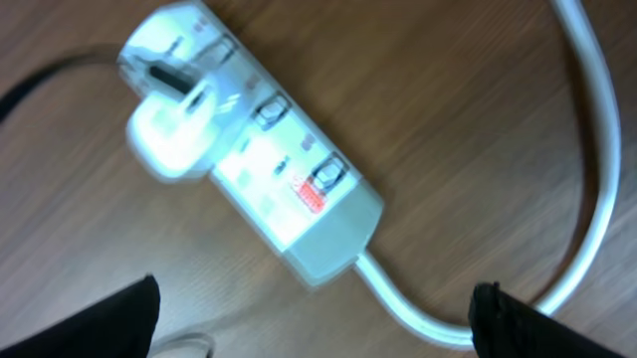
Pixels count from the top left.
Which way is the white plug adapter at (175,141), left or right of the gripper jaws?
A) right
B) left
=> B
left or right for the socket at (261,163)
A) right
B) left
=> B
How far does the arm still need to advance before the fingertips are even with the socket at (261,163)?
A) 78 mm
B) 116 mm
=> B
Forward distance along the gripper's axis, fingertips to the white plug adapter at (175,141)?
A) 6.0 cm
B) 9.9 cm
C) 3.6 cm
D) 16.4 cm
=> B
